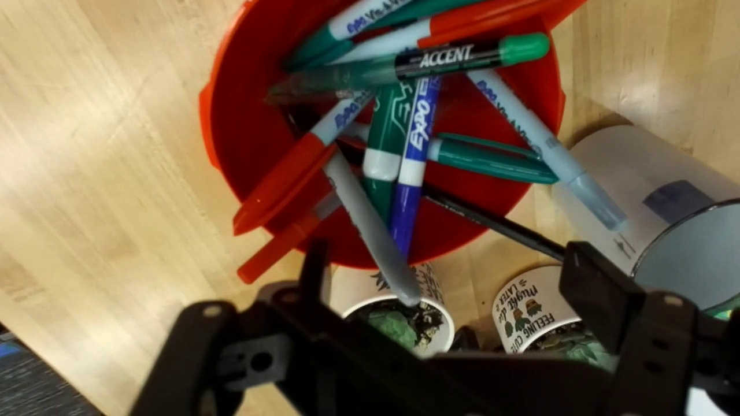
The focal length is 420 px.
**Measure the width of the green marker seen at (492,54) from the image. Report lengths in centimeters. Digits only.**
1

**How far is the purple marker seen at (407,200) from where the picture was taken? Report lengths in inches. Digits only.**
8

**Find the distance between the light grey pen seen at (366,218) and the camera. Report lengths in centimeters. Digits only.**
18

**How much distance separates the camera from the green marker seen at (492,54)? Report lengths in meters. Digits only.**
0.15

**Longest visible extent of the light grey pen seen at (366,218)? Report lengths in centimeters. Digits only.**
8

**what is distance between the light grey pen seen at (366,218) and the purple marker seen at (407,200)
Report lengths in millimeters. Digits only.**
24

